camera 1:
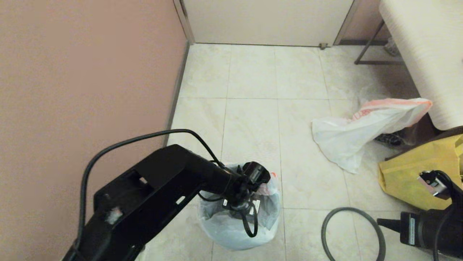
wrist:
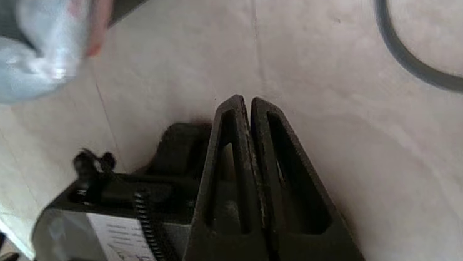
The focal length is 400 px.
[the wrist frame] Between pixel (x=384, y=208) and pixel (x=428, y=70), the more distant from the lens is pixel (x=384, y=208).
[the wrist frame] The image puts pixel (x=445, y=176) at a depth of 58.4 centimeters.
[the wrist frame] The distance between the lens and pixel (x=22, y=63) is 34.8 centimeters.
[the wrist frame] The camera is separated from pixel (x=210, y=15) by 56.9 centimeters.
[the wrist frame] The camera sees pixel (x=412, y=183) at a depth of 60.6 centimeters.
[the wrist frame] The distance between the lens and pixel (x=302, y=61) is 56.2 centimeters.
